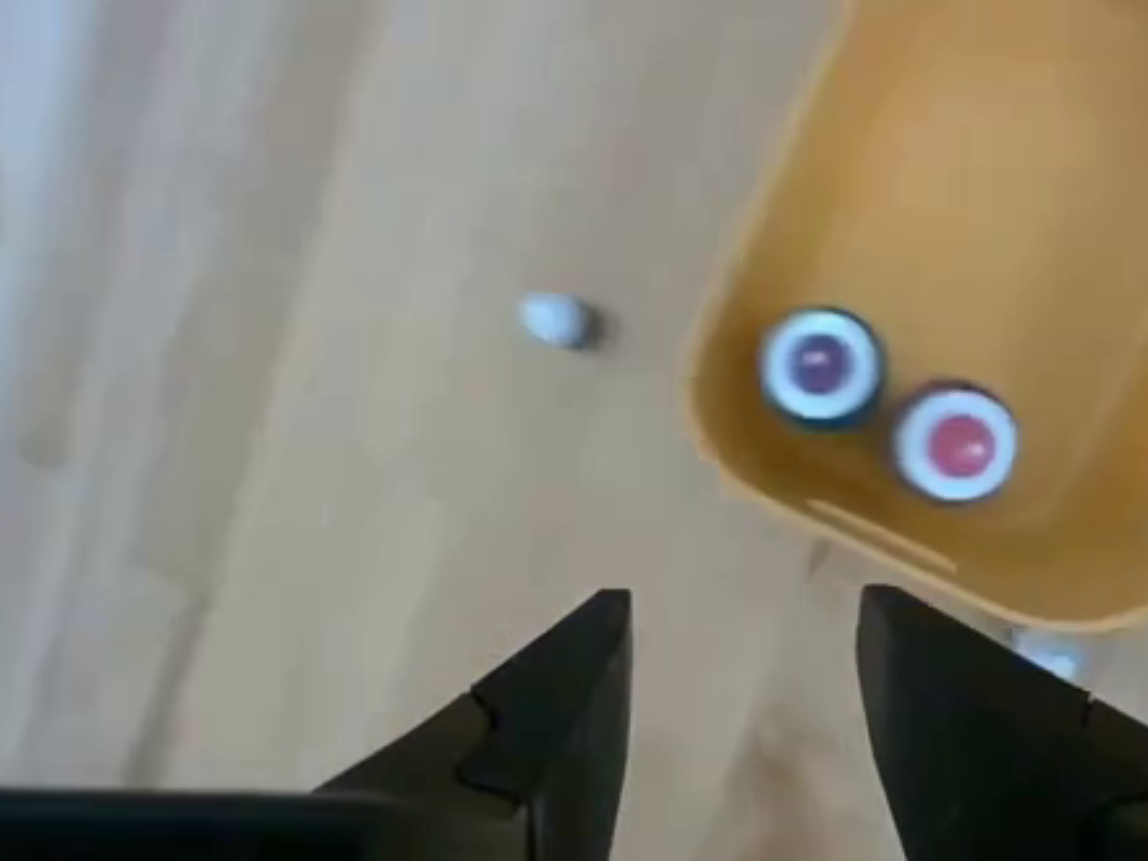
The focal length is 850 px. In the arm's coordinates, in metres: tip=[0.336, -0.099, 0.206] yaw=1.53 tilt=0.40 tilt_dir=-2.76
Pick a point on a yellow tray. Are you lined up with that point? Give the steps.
Yellow tray: at (1049, 184)
Where the gripper would land: (771, 538)
Offset right in the picture: about 0.097 m
Offset up in the picture: about 0.123 m
Picture right, in the arm's axes = (cos(yaw), sin(yaw)) = (cos(1.53), sin(1.53)) = (0.041, 0.999)
Picture up, in the arm's axes = (-sin(yaw), cos(yaw)) = (-0.999, 0.041)
Move = offset right * picture right + offset up * picture up = 0.097 * (0.041, 0.999) + 0.123 * (-0.999, 0.041) = (-0.119, 0.102) m
Target = tip + move = (0.336, -0.099) + (-0.119, 0.102) = (0.217, 0.003) m
Length of the move = sqrt((-0.119)^2 + 0.102^2) = 0.157 m
Lined up (within 0.02 m)? 0.157 >= 0.02, so no
